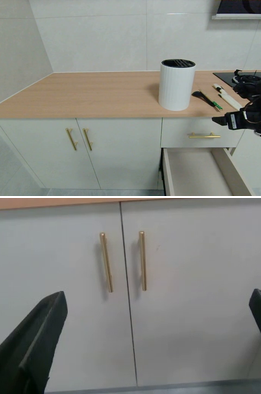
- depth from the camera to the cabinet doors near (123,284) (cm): 63.7
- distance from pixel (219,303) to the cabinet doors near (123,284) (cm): 27.3
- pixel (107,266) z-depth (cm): 56.5
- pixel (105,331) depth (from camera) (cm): 73.6
